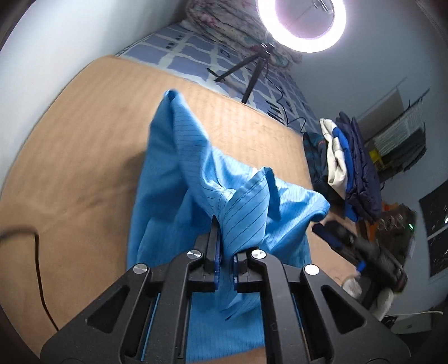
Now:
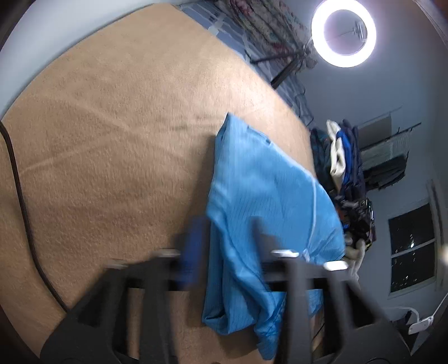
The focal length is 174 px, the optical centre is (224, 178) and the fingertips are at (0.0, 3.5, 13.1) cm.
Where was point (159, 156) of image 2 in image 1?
[75, 237]
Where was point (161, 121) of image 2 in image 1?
[79, 203]
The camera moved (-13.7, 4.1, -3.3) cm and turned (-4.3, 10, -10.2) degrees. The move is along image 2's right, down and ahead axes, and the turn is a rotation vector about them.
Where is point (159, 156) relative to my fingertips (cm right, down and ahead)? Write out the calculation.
Same point in image 1: (75, 237)
Lens distortion: too large to triangulate
Depth ≈ 14.3 cm
Right of the camera ≈ -5.6 cm
Down from the camera ≈ -1.9 cm
From the fingertips = (right, down, depth) − fingertips = (-5.6, -1.9, 14.3) − (0.0, 3.5, 13.1) = (-5.6, -5.4, 1.2) cm
Between the fingers? no
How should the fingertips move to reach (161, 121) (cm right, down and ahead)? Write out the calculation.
Same point in image 1: (79, 203)
Lens distortion: too large to triangulate
Depth ≈ 15.6 cm
Right of the camera ≈ -6.2 cm
Down from the camera ≈ -5.5 cm
From the fingertips = (right, down, depth) − fingertips = (-6.2, -5.5, 15.6) − (0.0, 3.5, 13.1) = (-6.2, -9.0, 2.5) cm
Between the fingers? no
